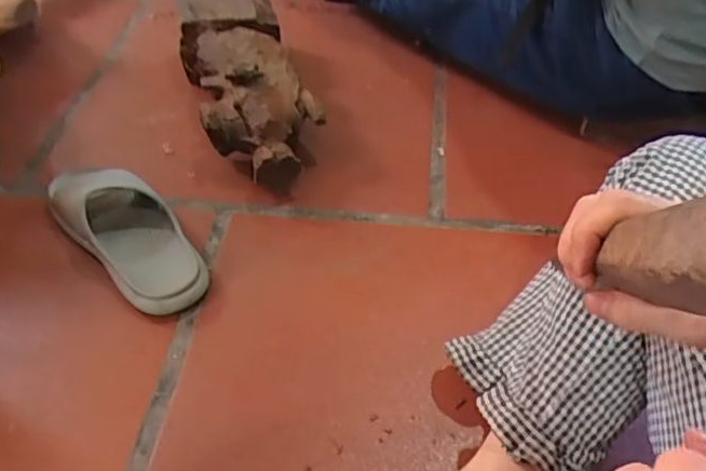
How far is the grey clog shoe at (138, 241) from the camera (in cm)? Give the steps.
Edges: (65, 172), (188, 307)
Real size parallel to the image plane ≈ 19.7 cm
Apparent size = √((188 − 65)² + (307 − 172)²) = 183 px
Focal length ≈ 620 px
Distance from the camera = focal length × real size / apparent size = 620 × 19.7 / 183 = 66.7 cm
